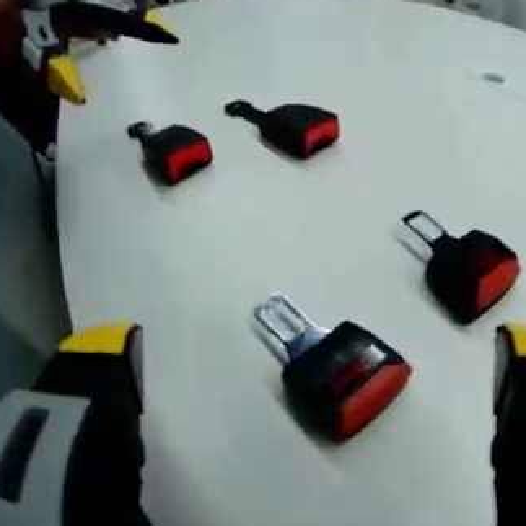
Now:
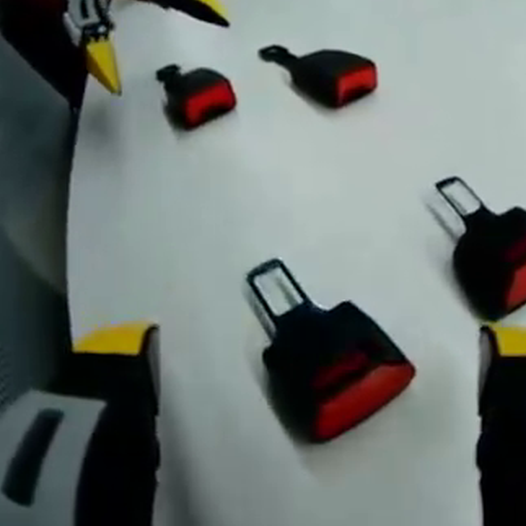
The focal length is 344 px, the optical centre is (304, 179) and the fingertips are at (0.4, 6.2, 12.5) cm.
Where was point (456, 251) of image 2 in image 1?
[427, 271]
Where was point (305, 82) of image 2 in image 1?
[273, 135]
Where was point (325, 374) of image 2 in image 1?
[340, 379]
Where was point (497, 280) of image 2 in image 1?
[466, 290]
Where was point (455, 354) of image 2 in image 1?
[440, 354]
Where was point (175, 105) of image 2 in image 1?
[153, 161]
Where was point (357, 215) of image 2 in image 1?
[337, 251]
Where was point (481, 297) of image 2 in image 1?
[454, 305]
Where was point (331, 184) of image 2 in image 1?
[310, 227]
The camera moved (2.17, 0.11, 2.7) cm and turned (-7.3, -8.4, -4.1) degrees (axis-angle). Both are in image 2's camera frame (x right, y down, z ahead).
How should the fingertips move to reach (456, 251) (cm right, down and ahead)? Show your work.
Same point in image 1: (427, 271)
Lens distortion: too large to triangulate
Depth by eye ≈ 15.9 cm
Right of the camera ≈ 7.7 cm
Down from the camera ≈ 3.7 cm
From the fingertips = (right, down, depth) − fingertips = (7.7, 3.7, 15.9) − (0.4, 6.2, 12.5) = (7.3, -2.5, 3.4) cm
Is that point where the fingertips would close? no
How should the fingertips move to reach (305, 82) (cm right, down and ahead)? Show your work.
Same point in image 1: (273, 135)
Lens distortion: small
With the camera's turn undone = (273, 135) rotated by (7.3, 8.4, 4.1) degrees = (328, 89)
Disparity in x = 328 − 305 = 23 px
Pixels from centre = 328 − 304 = 24 px
Depth = (focal length × move right − pixels from centre × move ahead) ÷ disparity = (344 × 2.17 − 24 × 2.7) ÷ 23 = (746.48 − 64.8) ÷ 23 = 681.68 ÷ 23 = 29.6 cm
Right of the camera ≈ 0.1 cm
Down from the camera ≈ -8.6 cm
From the fingertips = (right, down, depth) − fingertips = (0.1, -8.6, 29.6) − (0.4, 6.2, 12.5) = (-0.3, -14.8, 17.1) cm
Is that point where the fingertips would close? no
